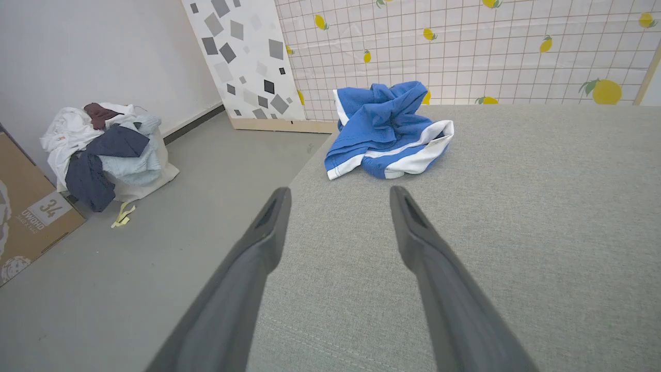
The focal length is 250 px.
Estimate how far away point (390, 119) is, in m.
0.374
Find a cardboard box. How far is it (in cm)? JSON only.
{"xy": [51, 223], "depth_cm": 103.5}
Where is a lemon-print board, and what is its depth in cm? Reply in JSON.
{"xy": [494, 52], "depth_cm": 82.3}
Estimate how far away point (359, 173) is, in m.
0.392
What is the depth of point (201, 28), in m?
1.231
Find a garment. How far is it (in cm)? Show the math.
Pixel: (391, 141)
Endpoints: (339, 134), (452, 126)
Size in pixels = √((452 - 339)² + (134 - 126)²) = 113 px
Physical size ≈ 16.4 cm
Depth = focal length · physical size / size in pixels = 250 · 16.4 / 113 = 36.3 cm
